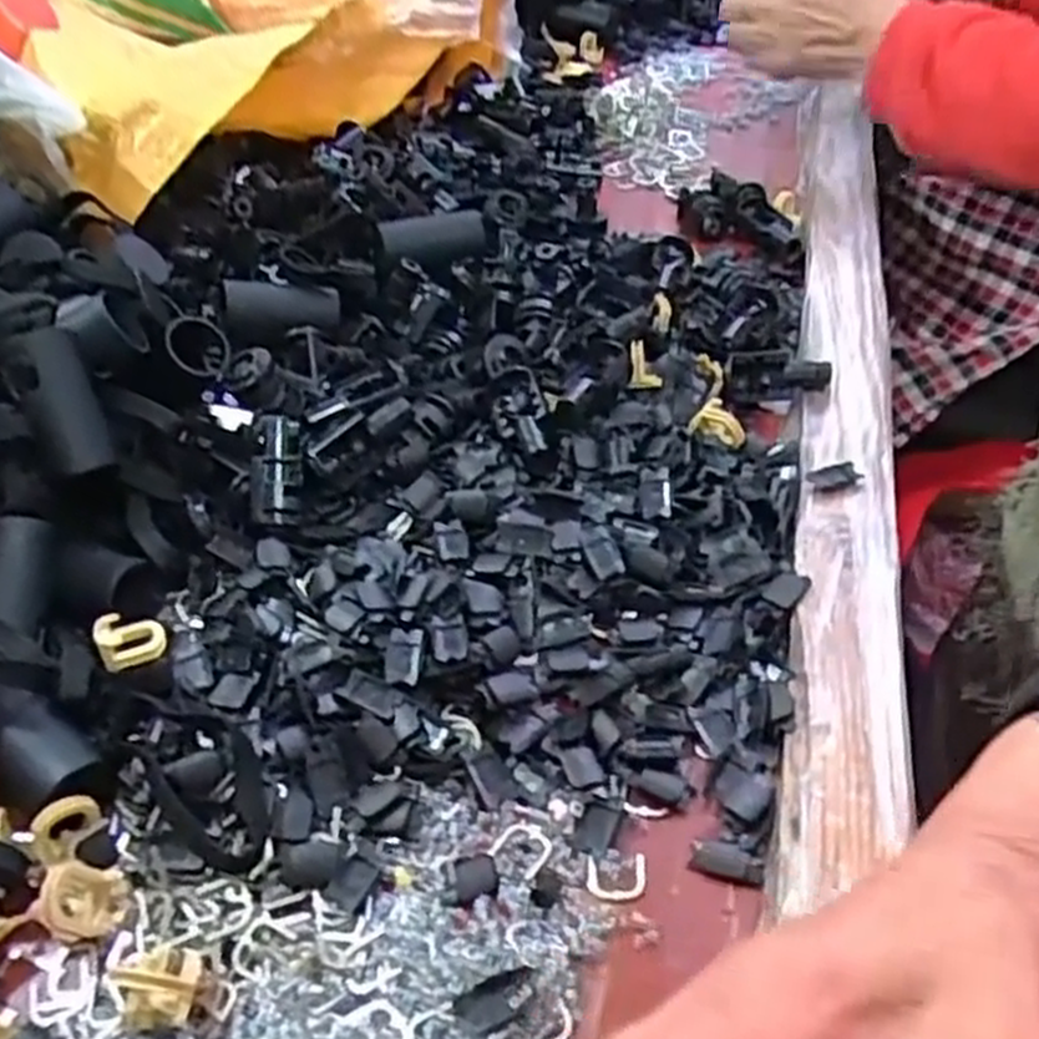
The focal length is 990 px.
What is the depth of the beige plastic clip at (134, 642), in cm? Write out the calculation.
Edges: (93, 642), (168, 642)
True size ~ 2.9 cm
Size in pixels = 168 - 93 = 75 px
Depth = focal length * true size / size in pixels = 990 * 2.9 / 75 = 38.3 cm
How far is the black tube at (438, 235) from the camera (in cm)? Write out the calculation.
Edges: (381, 243), (485, 231)
True size ~ 6.2 cm
Size in pixels = sqrt((485 - 381)**2 + (243 - 231)**2) = 105 px
Depth = focal length * true size / size in pixels = 990 * 6.2 / 105 = 58.5 cm
